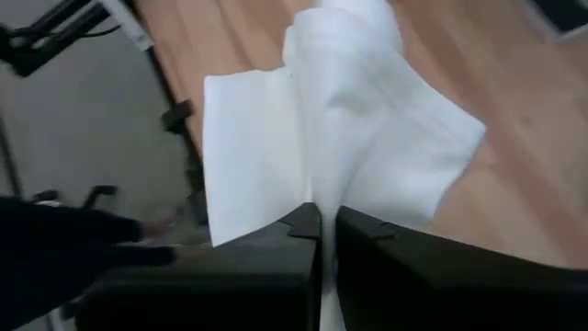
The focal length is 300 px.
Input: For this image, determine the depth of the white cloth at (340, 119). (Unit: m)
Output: Around 0.105 metres.
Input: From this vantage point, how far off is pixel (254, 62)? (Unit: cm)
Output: 47.8 centimetres from the camera.
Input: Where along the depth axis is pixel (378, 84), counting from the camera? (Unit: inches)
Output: Maybe 4.3 inches.
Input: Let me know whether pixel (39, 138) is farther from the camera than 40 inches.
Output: Yes.
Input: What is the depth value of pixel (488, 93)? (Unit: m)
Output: 0.387 metres or so.
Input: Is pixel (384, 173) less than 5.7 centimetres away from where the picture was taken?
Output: No.
